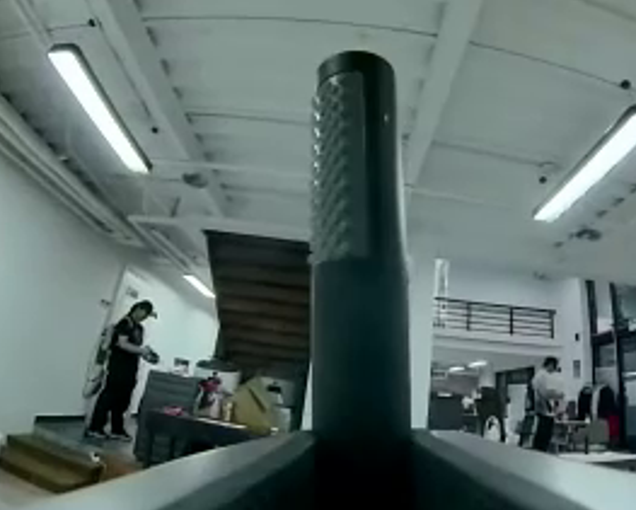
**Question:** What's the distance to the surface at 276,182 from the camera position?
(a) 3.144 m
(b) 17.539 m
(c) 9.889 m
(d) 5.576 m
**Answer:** (a) 3.144 m

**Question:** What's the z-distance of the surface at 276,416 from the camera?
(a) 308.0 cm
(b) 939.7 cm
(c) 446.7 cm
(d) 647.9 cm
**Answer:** (a) 308.0 cm

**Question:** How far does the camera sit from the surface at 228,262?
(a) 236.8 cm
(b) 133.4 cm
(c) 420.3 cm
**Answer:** (c) 420.3 cm

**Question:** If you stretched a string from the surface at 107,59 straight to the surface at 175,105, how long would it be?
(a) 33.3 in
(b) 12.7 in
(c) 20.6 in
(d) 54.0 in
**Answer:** (c) 20.6 in

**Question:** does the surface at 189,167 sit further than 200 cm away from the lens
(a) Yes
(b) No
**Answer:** (a) Yes

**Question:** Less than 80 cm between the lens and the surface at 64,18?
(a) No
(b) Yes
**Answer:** (a) No

